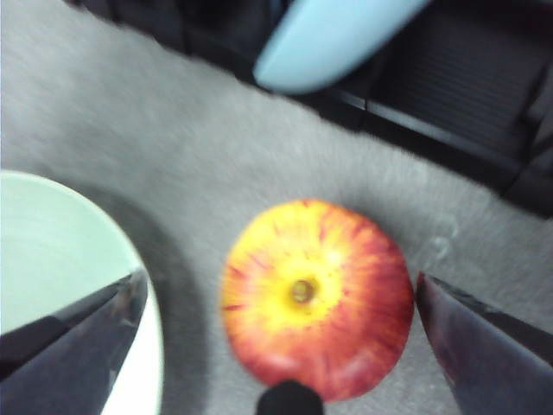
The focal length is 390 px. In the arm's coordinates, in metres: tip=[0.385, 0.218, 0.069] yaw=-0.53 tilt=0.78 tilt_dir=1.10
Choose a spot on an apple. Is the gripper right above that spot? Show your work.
Apple: at (320, 295)
Where the gripper would land: (283, 281)
Gap right in the picture: about 0.012 m
Gap up in the picture: about -0.007 m
Picture right, in the arm's axes = (cos(yaw), sin(yaw)) = (cos(-0.53), sin(-0.53)) = (0.863, -0.506)
Picture up, in the arm's axes = (-sin(yaw), cos(yaw)) = (0.506, 0.863)
Move = gap right * picture right + gap up * picture up = 0.012 * (0.863, -0.506) + (-0.007) * (0.506, 0.863) = (0.007, -0.012) m
Goal = tip + move = (0.385, 0.218) + (0.007, -0.012) = (0.392, 0.206) m
Distance to move = sqrt(0.007^2 + (-0.012)^2) = 0.014 m
Lined up (within 0.02 m)? 0.014 < 0.02, so yes
